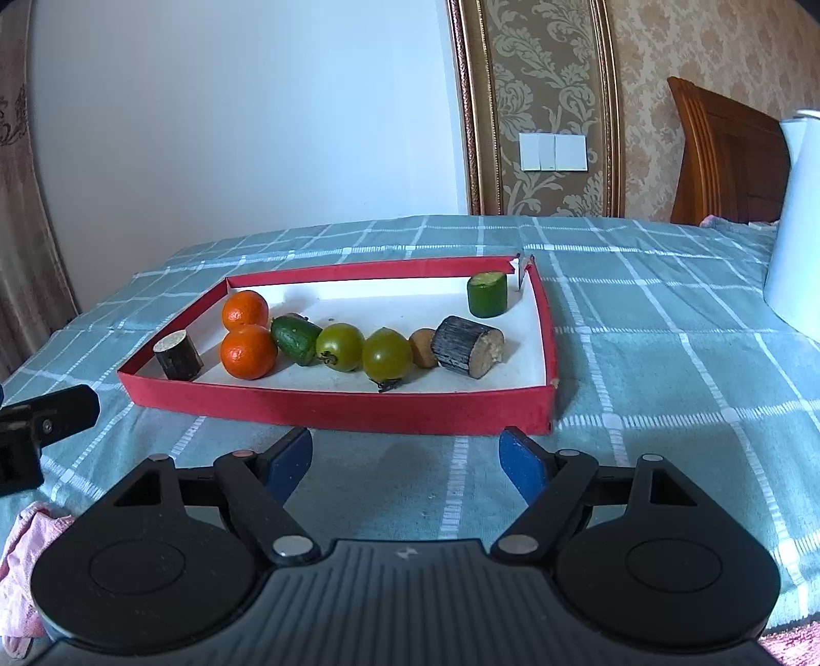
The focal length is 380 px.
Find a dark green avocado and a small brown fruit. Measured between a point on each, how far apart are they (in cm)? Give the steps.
Dark green avocado: pixel (293, 339), depth: about 26.6 cm
Small brown fruit: pixel (424, 347), depth: about 25.3 cm
Difference across the image: about 9.3 cm
Depth difference = 26.6 - 25.3 = 1.3 cm
Straight-line distance = sqrt(difference across the image^2 + depth difference^2) = sqrt(9.3^2 + 1.3^2) = 9.4 cm
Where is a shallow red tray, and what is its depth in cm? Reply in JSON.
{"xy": [337, 410], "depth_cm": 20.6}
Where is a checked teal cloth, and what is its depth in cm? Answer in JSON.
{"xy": [640, 328], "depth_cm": 27.8}
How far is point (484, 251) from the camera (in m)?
0.46
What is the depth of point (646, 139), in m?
0.79
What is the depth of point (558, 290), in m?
0.35
